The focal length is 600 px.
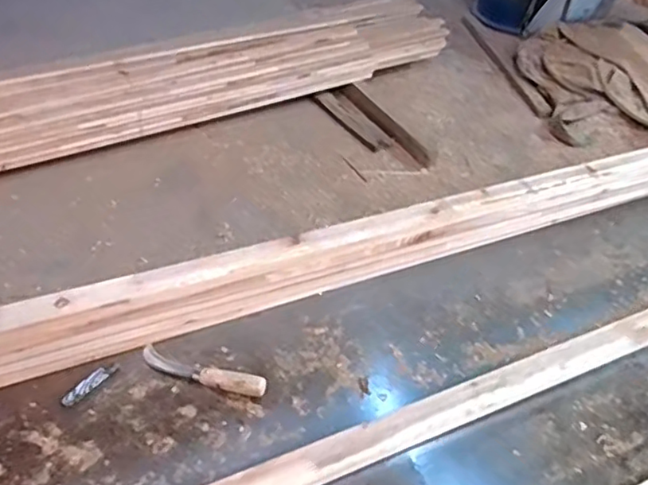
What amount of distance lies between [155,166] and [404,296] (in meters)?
1.645

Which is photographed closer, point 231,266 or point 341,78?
point 231,266

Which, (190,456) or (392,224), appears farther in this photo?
(392,224)

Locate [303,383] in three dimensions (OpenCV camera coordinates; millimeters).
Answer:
(-27, 186, 798)

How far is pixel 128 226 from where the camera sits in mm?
2101

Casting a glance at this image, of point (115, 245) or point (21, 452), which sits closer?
point (21, 452)

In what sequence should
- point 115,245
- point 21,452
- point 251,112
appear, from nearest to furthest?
point 21,452 → point 115,245 → point 251,112

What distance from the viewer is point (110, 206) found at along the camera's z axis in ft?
7.096

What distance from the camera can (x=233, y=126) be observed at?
2.634 metres

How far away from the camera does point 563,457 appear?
2.436 feet

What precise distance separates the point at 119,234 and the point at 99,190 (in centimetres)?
24.1

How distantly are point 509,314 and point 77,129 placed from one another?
75.75 inches

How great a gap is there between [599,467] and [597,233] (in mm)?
480

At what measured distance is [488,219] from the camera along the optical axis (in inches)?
38.64

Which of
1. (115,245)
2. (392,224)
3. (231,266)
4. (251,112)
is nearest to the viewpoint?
(231,266)

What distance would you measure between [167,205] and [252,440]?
5.206ft

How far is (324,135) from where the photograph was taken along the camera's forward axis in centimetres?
268.6

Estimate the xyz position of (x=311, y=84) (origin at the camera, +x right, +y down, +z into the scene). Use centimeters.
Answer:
(-5.6, -71.8, 274.7)

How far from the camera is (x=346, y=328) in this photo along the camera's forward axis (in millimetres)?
878

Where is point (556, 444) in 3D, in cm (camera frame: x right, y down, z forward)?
(28.9, 25.2, 75.2)

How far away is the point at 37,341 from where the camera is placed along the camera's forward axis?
74.7 centimetres

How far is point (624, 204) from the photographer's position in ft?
3.765

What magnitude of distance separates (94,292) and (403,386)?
0.420m
